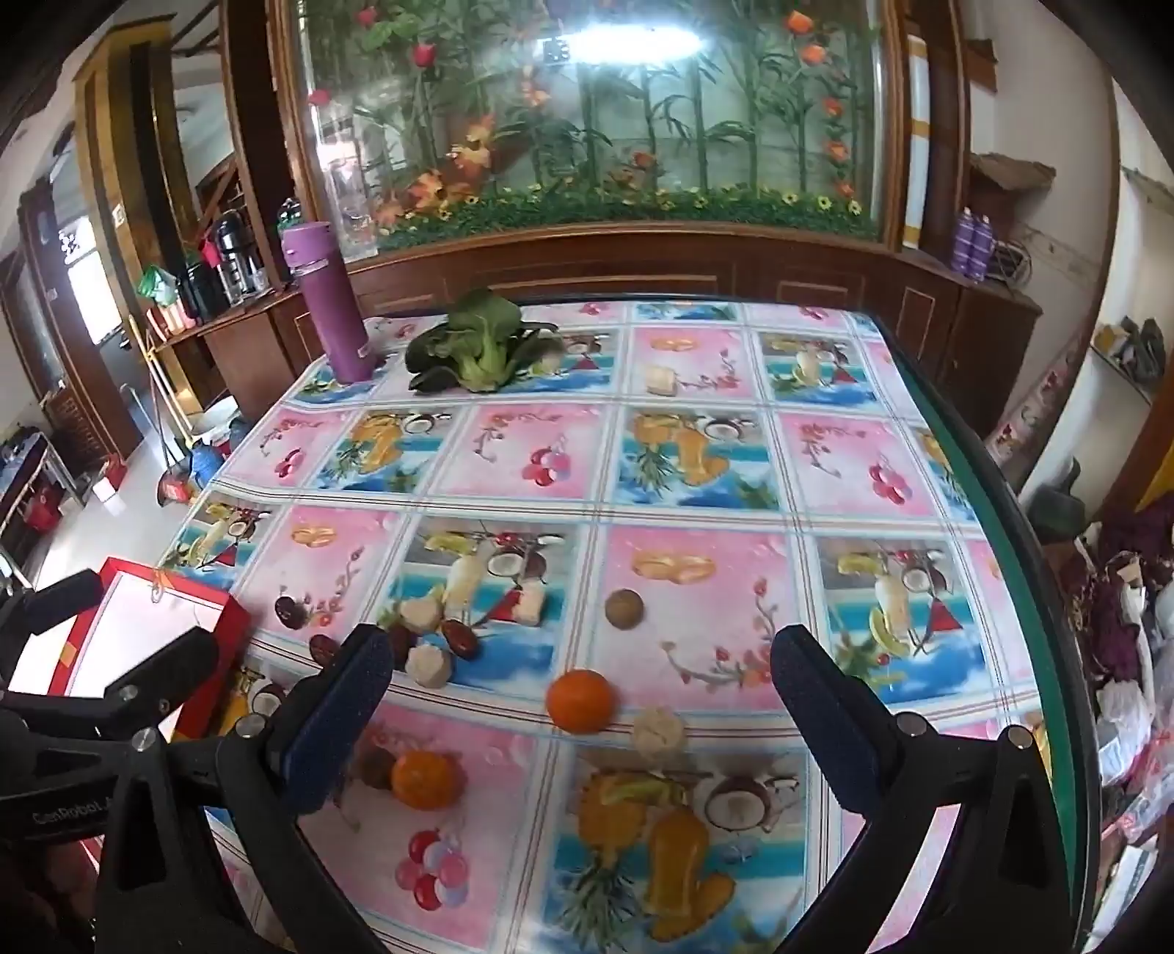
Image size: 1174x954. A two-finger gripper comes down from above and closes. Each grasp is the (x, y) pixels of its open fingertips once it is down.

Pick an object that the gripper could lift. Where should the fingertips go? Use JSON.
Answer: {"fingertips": [[638, 386], [684, 387]]}

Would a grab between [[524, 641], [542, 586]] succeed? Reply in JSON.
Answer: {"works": true}

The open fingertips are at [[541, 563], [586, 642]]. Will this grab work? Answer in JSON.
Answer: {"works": false, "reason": "slips"}

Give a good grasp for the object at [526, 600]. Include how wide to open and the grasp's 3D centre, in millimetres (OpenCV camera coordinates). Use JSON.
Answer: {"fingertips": [[505, 608], [562, 617]], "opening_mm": 37, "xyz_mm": [-29, 71, 266]}

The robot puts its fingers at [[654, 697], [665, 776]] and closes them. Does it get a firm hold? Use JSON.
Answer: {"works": true}

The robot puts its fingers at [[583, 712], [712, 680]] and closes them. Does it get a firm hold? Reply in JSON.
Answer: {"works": false, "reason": "misses"}

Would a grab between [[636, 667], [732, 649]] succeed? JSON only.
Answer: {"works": false, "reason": "misses"}

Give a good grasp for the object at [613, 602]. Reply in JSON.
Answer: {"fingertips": [[589, 616], [660, 613]]}

